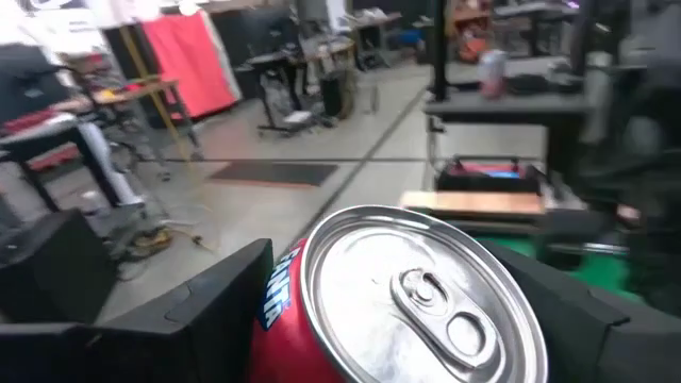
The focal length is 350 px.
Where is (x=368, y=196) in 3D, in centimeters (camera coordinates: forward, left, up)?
(263.2, -19.1, -1.1)

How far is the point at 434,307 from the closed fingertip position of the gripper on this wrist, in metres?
0.032

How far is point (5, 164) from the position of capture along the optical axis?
2350 millimetres

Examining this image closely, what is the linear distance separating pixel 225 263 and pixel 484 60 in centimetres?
107.4

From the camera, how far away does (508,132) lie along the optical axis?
315.0cm

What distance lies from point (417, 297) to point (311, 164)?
330.1 cm

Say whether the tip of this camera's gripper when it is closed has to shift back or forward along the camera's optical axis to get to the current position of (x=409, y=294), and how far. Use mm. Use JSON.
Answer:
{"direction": "back", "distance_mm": 28}

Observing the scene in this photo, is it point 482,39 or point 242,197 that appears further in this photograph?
point 482,39

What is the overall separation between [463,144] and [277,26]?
2407 millimetres

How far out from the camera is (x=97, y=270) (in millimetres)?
2136

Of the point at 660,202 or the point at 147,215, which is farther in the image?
the point at 147,215

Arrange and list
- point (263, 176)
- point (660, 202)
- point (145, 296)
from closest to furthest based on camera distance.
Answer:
point (660, 202) < point (145, 296) < point (263, 176)

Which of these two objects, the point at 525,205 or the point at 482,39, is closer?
the point at 525,205

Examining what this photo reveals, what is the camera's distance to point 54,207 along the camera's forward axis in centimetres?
247.2

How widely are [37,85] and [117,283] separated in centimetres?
148.8

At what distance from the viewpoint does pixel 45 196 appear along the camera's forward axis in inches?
96.01

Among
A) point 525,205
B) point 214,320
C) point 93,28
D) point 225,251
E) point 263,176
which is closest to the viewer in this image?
point 214,320

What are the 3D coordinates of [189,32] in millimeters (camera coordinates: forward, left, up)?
(4907, 2204, 2330)

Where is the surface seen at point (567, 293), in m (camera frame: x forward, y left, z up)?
(0.070, -0.046, -0.020)

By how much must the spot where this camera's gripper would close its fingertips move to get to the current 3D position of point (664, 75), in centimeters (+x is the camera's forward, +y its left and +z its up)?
(13.5, -22.0, 10.5)

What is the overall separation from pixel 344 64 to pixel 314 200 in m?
2.662

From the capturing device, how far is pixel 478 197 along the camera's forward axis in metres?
0.808

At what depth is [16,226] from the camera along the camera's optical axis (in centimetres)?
205.2

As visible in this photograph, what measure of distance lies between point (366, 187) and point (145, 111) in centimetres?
276.1

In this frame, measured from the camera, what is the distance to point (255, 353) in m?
0.082

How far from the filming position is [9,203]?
81.52 inches

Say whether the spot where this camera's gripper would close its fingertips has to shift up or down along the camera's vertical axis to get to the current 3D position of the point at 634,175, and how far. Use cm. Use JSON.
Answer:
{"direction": "up", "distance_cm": 3.4}
